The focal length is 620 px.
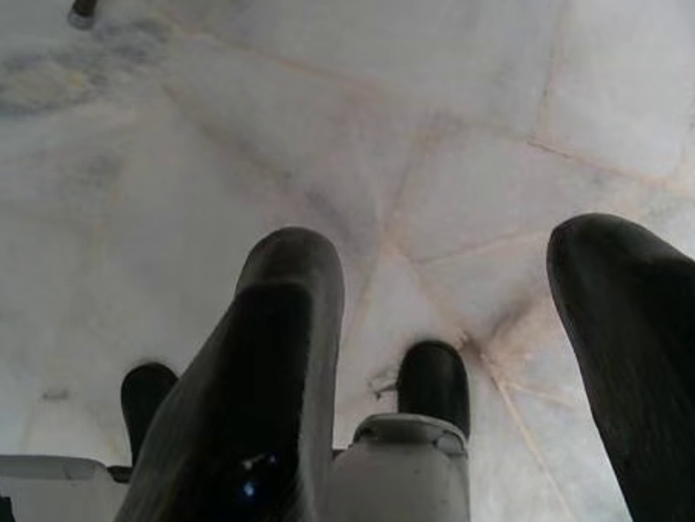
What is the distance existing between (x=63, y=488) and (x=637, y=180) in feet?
1.80

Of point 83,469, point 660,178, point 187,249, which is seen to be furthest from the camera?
point 187,249

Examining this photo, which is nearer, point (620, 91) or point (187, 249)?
point (620, 91)

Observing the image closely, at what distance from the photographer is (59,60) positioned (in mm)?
704

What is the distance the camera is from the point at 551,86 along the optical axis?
2.006 feet

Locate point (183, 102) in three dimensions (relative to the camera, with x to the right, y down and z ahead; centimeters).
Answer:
(-17.8, -17.3, 67.8)

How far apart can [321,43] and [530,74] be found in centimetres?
22.1

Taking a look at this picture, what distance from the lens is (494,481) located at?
2.035ft

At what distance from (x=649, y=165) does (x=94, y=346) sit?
24.12 inches

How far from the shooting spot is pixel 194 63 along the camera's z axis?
0.68 meters

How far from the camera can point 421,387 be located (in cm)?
60.7

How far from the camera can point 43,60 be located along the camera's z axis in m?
0.71

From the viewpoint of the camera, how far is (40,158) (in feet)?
2.32

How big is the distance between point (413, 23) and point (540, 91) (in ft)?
0.49

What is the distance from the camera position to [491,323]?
0.62m

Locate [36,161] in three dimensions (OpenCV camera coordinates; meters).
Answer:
(-0.348, -0.112, 0.709)

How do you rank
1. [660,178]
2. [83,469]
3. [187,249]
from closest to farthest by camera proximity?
[83,469]
[660,178]
[187,249]

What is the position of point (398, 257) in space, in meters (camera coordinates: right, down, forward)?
(0.053, -0.004, 0.639)

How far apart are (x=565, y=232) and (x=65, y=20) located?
74.9 centimetres

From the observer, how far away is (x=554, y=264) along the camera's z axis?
0.326 feet

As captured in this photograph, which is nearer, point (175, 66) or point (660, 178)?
point (660, 178)

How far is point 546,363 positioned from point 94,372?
0.48 meters
